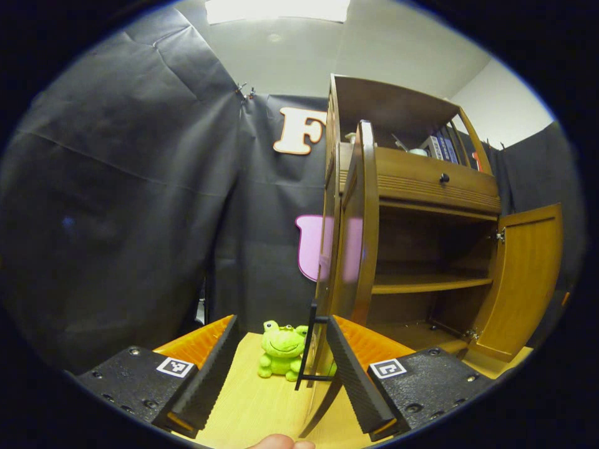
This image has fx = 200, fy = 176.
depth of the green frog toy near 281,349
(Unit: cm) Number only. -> 43.5
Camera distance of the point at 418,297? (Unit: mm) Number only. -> 706
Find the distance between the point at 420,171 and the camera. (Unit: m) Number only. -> 0.414
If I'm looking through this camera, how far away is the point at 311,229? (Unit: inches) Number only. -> 27.9
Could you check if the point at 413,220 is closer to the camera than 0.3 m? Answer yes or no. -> No
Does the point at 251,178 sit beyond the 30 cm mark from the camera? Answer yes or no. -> Yes
